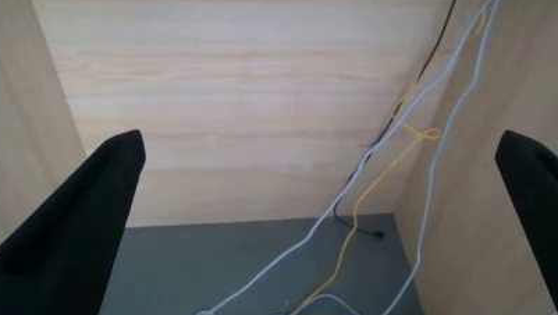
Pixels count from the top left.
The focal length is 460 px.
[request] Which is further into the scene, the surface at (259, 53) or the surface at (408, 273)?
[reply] The farther one is the surface at (408, 273).
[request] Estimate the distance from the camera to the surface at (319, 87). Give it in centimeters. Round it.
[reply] 92 cm, roughly.
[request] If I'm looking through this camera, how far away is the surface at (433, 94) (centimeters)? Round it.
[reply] Estimated at 95 cm.
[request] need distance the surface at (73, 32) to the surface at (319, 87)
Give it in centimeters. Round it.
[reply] roughly 44 cm
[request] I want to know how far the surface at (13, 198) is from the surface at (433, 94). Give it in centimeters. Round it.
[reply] Close to 75 cm.
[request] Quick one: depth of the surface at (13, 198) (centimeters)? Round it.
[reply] Looks like 65 cm.
